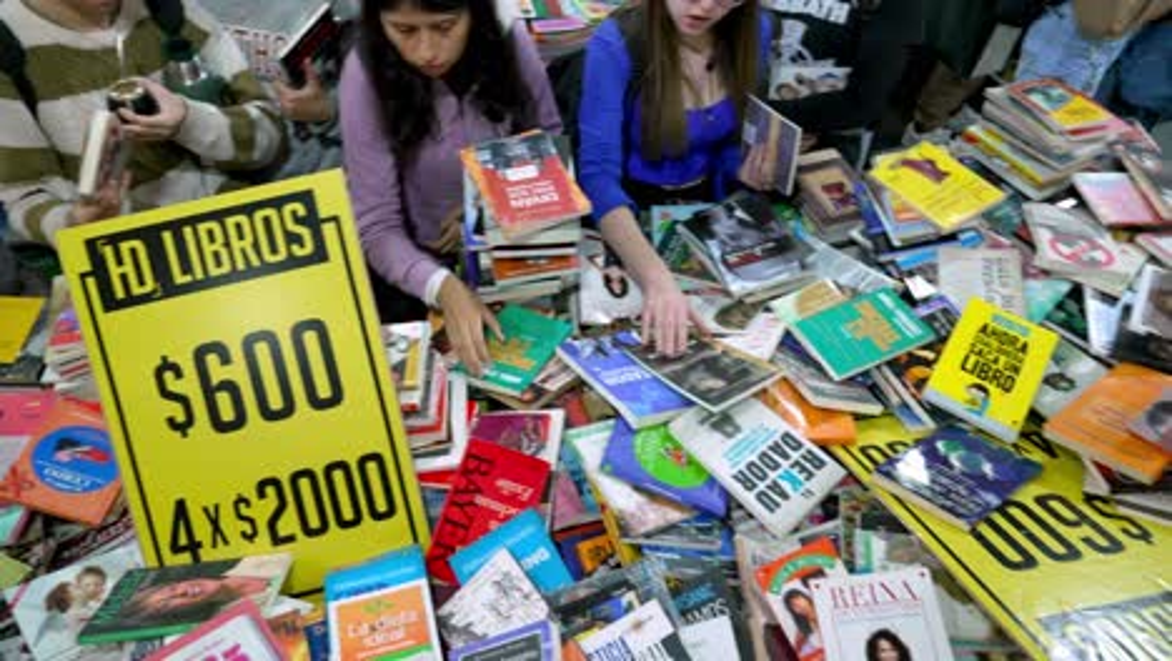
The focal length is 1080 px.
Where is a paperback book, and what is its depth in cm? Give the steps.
Position in the image: (760, 461)
Opposite edges: (684, 414), (820, 502)
Apparent size = √((820 − 684)² + (502 − 414)²) = 162 px
Actual size ≈ 18.9 cm
Depth = focal length × actual size / apparent size = 1080 × 18.9 / 162 = 126.0 cm
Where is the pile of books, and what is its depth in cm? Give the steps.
Position in the image: (522, 219)
Opposite edges: (517, 136), (524, 299)
Apparent size = √((524 − 517)² + (299 − 136)²) = 163 px
Actual size ≈ 21.2 cm
Depth = focal length × actual size / apparent size = 1080 × 21.2 / 163 = 140.5 cm
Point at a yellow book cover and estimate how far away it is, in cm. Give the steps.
Position in the image: (990, 369)
Opposite edges: (970, 421), (1012, 314)
Apparent size = √((1012 − 970)² + (421 − 314)²) = 115 px
Actual size ≈ 14.5 cm
Depth = focal length × actual size / apparent size = 1080 × 14.5 / 115 = 136.2 cm
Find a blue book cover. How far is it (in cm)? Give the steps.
Position in the image: (957, 474)
Opposite edges: (875, 474), (1038, 474)
Apparent size = 1038 − 875 = 163 px
Actual size ≈ 19.0 cm
Depth = focal length × actual size / apparent size = 1080 × 19.0 / 163 = 125.9 cm
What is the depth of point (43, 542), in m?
1.273
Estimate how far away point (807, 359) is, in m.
1.398
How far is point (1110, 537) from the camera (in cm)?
120.4
